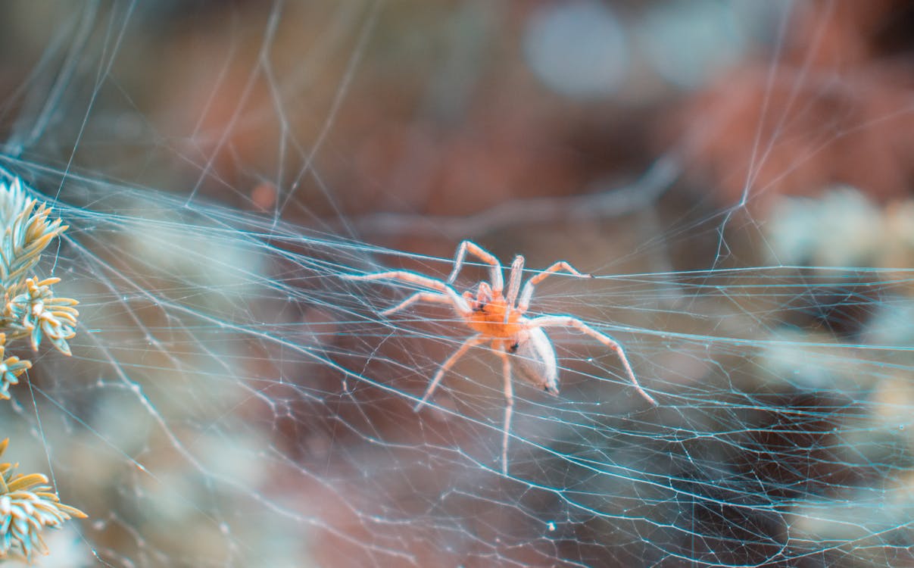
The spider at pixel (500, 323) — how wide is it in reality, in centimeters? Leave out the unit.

1.8

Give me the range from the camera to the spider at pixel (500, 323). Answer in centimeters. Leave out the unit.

5.8

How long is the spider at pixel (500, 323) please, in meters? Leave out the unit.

0.029

